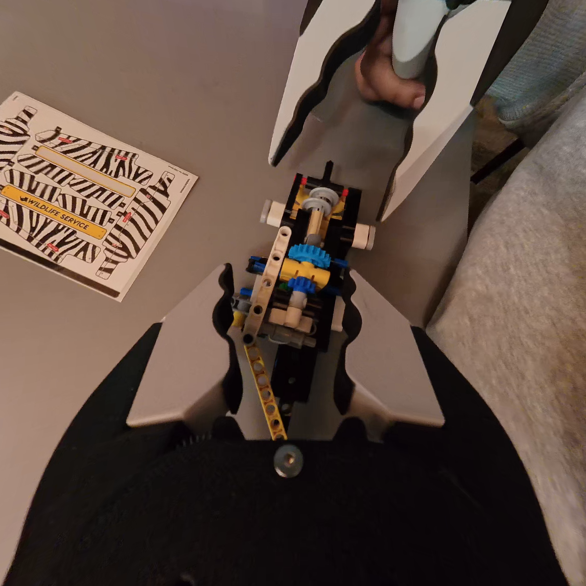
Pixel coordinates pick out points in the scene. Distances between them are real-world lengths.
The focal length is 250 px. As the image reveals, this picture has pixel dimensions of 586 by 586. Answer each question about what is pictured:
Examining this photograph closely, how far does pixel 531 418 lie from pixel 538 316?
0.189 feet

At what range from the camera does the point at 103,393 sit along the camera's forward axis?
67 millimetres

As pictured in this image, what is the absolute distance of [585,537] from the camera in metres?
0.12

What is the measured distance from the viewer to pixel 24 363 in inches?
5.79

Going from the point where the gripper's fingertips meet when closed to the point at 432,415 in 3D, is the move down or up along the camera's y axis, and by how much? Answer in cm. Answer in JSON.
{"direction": "down", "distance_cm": 4.6}

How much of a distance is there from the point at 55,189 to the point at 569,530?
35.7cm

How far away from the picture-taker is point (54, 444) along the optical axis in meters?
0.14

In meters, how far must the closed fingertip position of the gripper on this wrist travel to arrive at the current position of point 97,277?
0.13

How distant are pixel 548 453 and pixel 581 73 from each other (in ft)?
0.87

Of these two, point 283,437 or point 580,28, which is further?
point 580,28

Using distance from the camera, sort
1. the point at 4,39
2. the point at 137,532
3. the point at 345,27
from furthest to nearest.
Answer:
1. the point at 4,39
2. the point at 345,27
3. the point at 137,532

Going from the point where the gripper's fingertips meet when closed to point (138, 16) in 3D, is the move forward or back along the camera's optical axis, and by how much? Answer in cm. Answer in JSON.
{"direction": "forward", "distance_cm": 5.6}

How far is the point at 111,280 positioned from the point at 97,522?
0.16 m

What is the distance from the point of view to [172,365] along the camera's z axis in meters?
0.07

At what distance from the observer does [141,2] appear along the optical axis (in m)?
0.21

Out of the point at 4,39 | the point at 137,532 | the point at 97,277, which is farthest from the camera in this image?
the point at 4,39

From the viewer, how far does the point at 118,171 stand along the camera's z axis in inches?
7.05

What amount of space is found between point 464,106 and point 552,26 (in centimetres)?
14.1

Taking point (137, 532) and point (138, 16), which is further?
point (138, 16)

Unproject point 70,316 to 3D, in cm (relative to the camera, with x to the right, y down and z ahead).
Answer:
(-14.1, 1.5, 15.6)

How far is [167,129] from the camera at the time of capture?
191 millimetres

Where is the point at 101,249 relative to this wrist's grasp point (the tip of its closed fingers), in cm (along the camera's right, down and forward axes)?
(-12.9, -1.5, 1.3)

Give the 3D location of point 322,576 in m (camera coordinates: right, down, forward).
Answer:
(0.004, 0.043, 0.037)

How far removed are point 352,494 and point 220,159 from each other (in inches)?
8.43

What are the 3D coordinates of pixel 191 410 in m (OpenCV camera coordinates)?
(-0.026, 0.030, 0.063)

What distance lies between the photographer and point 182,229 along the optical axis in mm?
176

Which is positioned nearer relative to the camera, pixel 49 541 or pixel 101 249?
pixel 49 541
